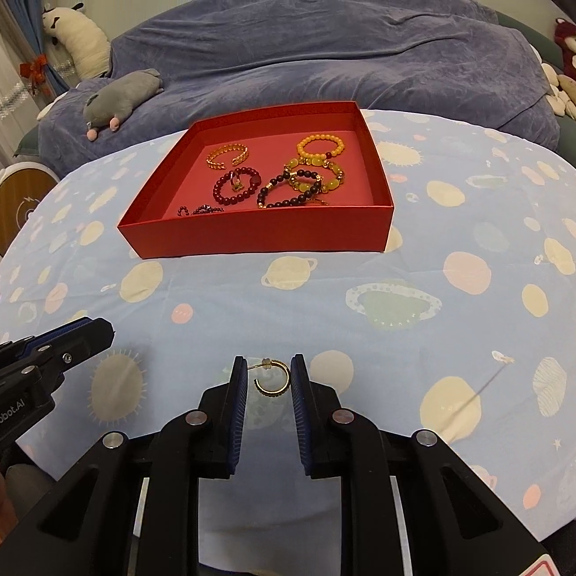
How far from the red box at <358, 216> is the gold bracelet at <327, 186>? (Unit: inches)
3.8
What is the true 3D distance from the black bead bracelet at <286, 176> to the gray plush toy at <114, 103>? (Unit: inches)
41.1
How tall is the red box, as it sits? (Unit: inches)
1.9
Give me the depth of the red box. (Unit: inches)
7.2
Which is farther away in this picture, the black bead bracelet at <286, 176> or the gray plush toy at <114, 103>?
gray plush toy
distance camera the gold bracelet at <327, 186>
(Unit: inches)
10.3
